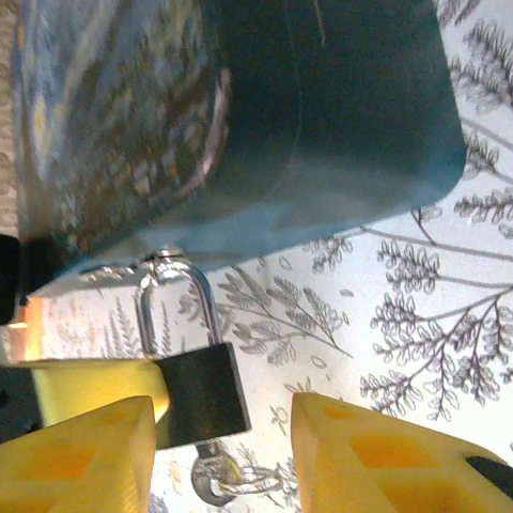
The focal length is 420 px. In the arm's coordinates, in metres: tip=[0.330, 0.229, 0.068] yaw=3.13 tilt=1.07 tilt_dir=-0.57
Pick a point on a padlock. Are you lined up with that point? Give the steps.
Padlock: pixel (193, 393)
Going straight down, the gripper lands at: (378, 378)
Gap right in the picture ≈ -0.033 m
Gap up in the picture ≈ -0.004 m
Picture right, in the arm's axes = (cos(yaw), sin(yaw)) = (cos(3.13), sin(3.13)) = (-1.000, 0.012)
Picture up, in the arm's axes = (-sin(yaw), cos(yaw)) = (-0.012, -1.000)
Move = gap right · picture right + gap up · picture up = -0.033 · (-1.000, 0.012) + (-0.004) · (-0.012, -1.000) = (0.033, 0.004) m
Target = tip + move = (0.330, 0.229) + (0.033, 0.004) = (0.363, 0.233) m
Distance to move = √(0.033² + 0.004²) = 0.033 m
Lined up (within 0.02 m)? 0.033 ≥ 0.02, so no
